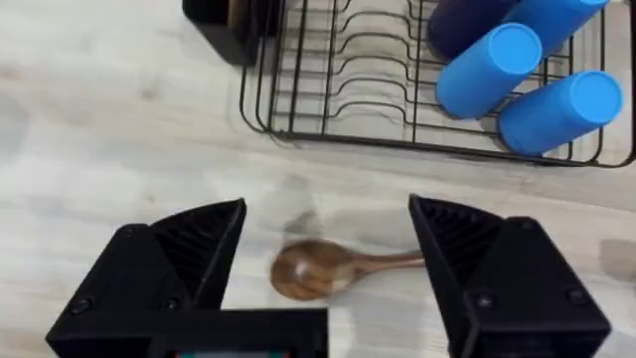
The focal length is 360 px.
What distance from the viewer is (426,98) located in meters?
0.456

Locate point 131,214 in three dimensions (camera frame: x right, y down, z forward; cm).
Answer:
(-22.6, 4.8, 43.1)

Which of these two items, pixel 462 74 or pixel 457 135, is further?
pixel 457 135

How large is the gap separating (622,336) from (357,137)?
1.279 ft

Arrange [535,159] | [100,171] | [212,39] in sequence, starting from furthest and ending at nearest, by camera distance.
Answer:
[100,171]
[535,159]
[212,39]

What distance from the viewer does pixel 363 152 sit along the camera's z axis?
44.7cm

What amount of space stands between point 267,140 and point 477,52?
249mm

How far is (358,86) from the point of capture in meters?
0.456

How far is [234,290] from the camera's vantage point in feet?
1.382

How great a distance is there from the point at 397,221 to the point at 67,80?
44.3 centimetres

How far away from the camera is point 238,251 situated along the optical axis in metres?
0.428

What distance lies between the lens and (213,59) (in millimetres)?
459

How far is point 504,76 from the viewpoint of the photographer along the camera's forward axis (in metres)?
0.335

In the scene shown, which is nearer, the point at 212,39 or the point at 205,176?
the point at 212,39

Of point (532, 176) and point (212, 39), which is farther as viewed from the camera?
point (532, 176)

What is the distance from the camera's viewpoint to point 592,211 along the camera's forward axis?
444mm

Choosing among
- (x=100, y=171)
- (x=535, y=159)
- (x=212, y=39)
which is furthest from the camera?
(x=100, y=171)

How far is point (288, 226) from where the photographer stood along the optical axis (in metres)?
0.433

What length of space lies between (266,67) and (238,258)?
9.36 inches

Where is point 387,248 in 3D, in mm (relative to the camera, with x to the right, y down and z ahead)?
(77, 88, 432)

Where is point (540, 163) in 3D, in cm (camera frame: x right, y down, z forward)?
(26.9, -1.3, 44.9)

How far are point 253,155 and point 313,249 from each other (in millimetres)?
133

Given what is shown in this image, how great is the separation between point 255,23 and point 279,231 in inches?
9.29
